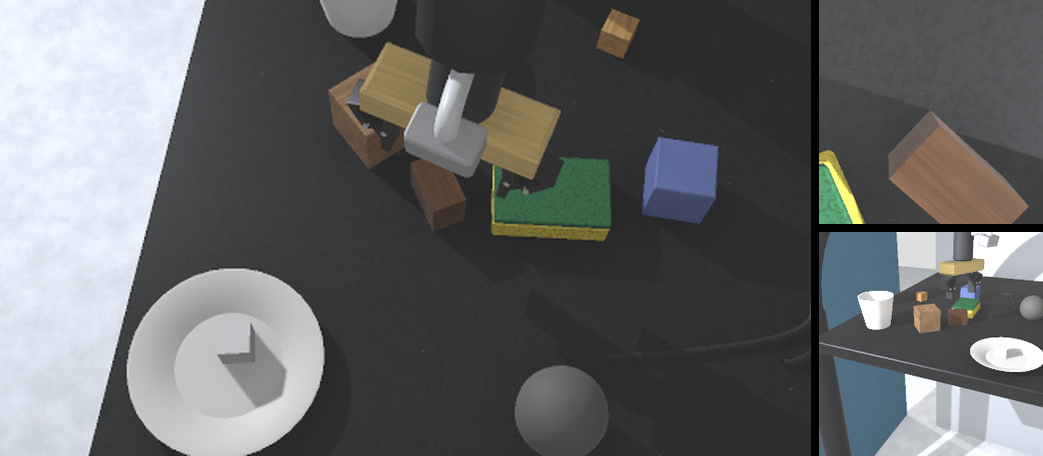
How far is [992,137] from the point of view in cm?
20.9

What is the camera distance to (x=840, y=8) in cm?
19.2

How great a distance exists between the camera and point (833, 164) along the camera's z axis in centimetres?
18.9

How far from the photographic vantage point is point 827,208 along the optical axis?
17.6 centimetres

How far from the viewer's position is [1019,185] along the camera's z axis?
21.4 cm

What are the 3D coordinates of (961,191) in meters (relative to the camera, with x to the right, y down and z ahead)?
(0.012, 0.031, 0.172)

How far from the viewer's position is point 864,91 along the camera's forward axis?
19.9 cm

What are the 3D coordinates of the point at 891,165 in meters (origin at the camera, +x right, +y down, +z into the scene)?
(-0.017, 0.022, 0.183)

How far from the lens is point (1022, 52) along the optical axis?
0.204 metres

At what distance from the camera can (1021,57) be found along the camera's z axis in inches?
8.03

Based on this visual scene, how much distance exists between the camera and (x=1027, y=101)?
0.207 meters
